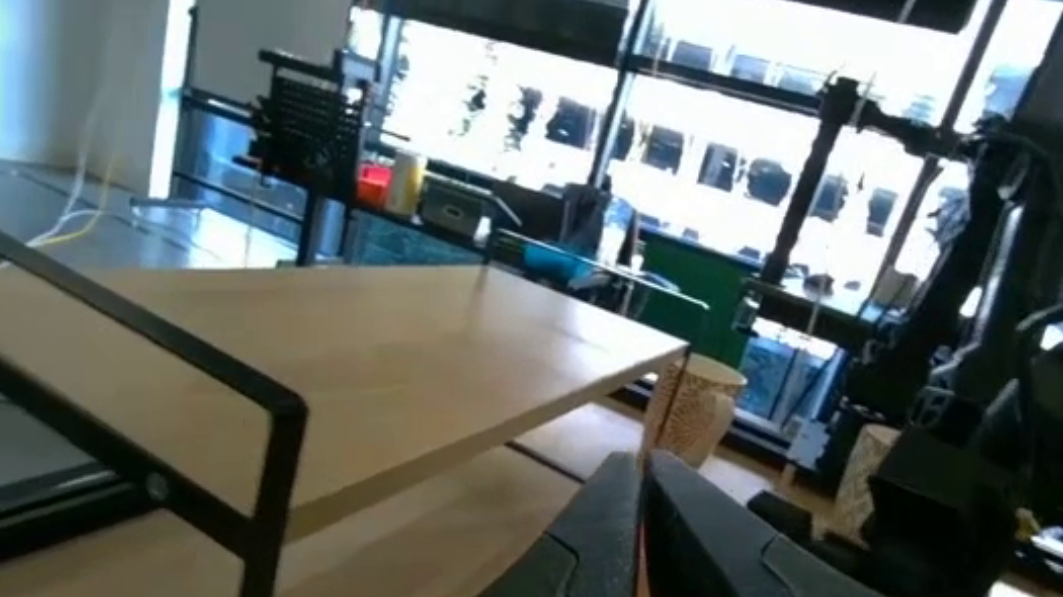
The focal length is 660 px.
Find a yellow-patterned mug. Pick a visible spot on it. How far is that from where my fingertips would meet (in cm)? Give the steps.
Where the fingertips would meet: at (635, 475), depth: about 11.0 cm
Yellow-patterned mug: at (701, 387), depth: about 61.2 cm
Ahead = object depth - fingertip depth = 61.2 - 11.0 = 50.2 cm
Right of the fingertips: about 10.8 cm
Down from the fingertips: about 0.5 cm
Total distance = sqrt(ahead^2 + right^2 + down^2) = sqrt(50.2^2 + 10.8^2 + 0.5^2) = 51.4 cm
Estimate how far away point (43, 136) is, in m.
3.784
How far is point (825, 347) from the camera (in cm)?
120.4
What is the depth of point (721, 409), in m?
0.617
